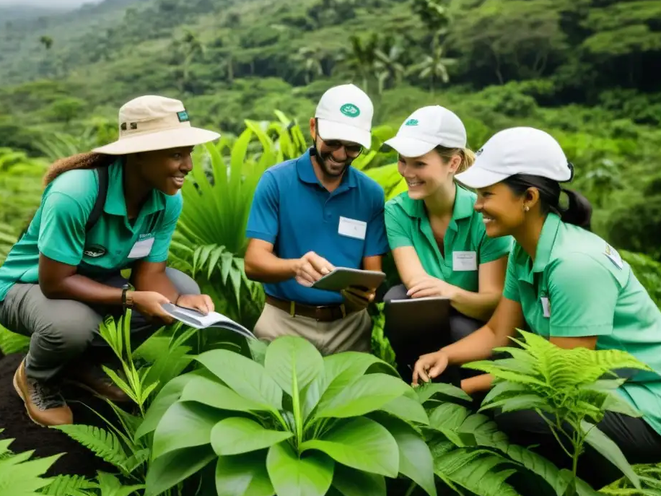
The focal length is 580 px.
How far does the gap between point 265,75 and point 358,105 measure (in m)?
69.8

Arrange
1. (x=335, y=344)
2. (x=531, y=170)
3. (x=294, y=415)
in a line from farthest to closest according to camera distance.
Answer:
1. (x=335, y=344)
2. (x=531, y=170)
3. (x=294, y=415)

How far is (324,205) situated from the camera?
9.58 ft

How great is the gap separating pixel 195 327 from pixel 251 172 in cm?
195

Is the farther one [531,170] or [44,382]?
[44,382]

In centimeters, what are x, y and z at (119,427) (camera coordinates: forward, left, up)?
(260, 95, -80)

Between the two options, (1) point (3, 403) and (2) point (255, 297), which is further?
(2) point (255, 297)

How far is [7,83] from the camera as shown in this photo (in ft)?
243

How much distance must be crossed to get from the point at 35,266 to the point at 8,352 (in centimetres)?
137

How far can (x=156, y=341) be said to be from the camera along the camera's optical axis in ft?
7.30

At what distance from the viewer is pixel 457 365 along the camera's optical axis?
2549 millimetres

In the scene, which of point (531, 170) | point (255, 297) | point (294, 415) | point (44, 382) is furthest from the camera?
point (255, 297)

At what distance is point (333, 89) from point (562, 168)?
1.19 metres

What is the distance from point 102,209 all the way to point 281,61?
67.6 m

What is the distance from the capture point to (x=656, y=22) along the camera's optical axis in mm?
39736

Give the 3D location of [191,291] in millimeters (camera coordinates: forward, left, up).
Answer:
(2912, 696, -217)

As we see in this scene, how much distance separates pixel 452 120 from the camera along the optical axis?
263 cm

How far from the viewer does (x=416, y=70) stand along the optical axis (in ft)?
164

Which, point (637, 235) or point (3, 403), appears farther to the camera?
point (637, 235)

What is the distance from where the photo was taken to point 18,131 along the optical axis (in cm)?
3412

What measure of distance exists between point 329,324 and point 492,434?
118cm

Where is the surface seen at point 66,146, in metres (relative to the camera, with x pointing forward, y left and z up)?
(7.81, 3.57, 1.37)

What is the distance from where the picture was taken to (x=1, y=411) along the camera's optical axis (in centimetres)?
259
